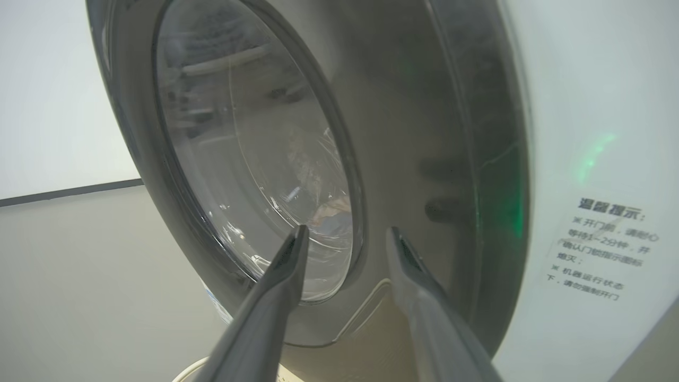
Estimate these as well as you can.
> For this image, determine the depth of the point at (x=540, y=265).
Somewhere near 10.1 cm.
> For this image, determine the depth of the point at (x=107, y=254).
Somewhere near 87.7 cm.
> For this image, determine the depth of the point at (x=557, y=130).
Somewhere near 7.9 cm.
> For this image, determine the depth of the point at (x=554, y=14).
Somewhere near 7.1 cm.
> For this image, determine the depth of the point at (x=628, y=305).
Somewhere near 8.8 cm.
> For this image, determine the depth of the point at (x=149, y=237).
Somewhere near 94.1 cm.
